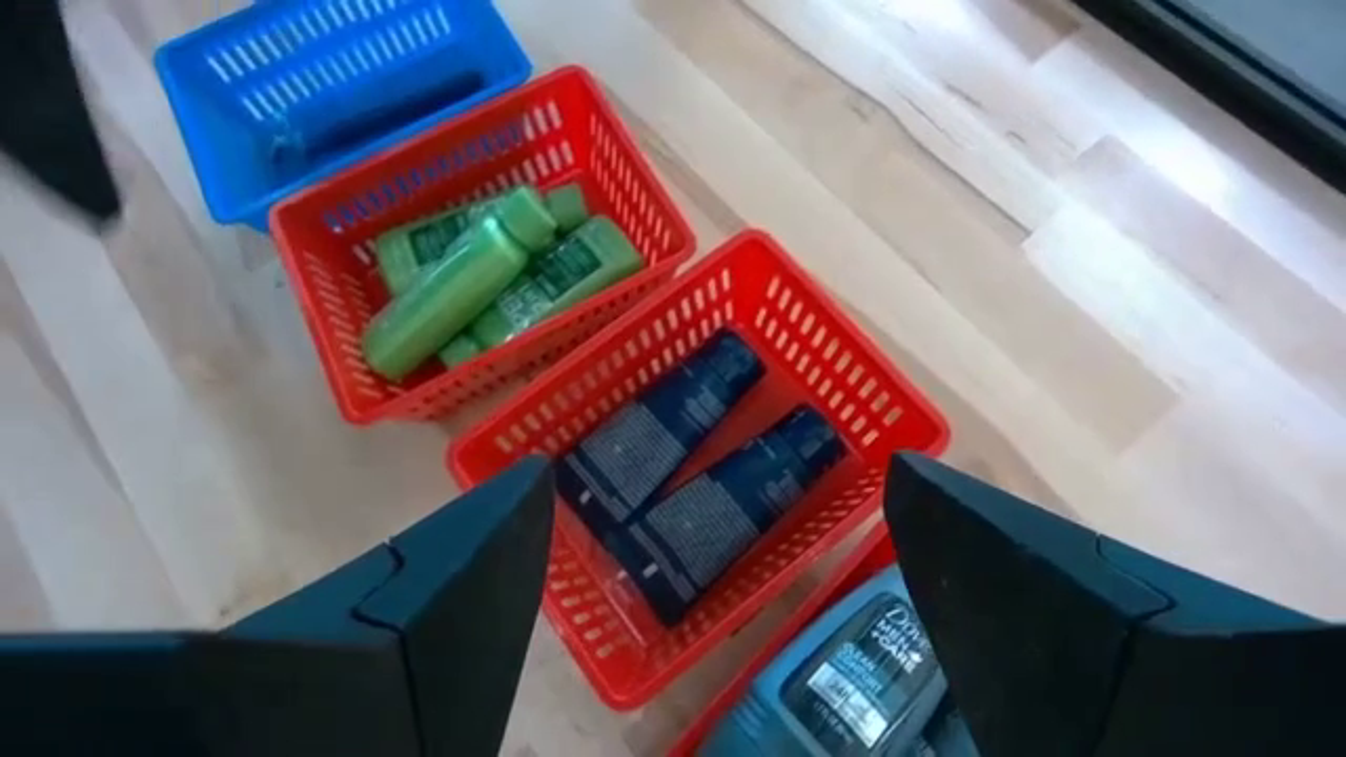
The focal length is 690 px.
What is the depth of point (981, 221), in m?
0.34
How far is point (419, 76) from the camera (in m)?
0.37
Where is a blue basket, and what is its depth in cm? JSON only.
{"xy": [310, 80], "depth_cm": 35.8}
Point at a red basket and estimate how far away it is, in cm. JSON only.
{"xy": [543, 137], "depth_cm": 32.4}
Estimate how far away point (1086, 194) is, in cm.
33.7
